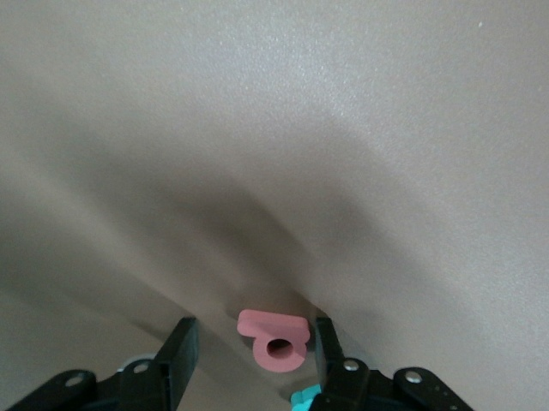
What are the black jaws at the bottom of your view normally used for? They are normally used for gripping and holding objects.
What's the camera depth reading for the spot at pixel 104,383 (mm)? Somewhere near 112mm.
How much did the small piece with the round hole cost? I can't tell what it cost from a photo.
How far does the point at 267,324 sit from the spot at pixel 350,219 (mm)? My estimate is 58mm.
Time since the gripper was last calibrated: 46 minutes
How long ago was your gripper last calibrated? It was last calibrated 46 minutes ago.
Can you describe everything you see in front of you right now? I see a plain, pale greyish surface with soft shadows across it. My black gripper fingers reach in from the bottom edge, with a small pink piece that has a round hole between them. A bit of turquoise also shows at the bottom, next to one of the fingers.
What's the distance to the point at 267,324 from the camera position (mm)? Approximately 144mm.
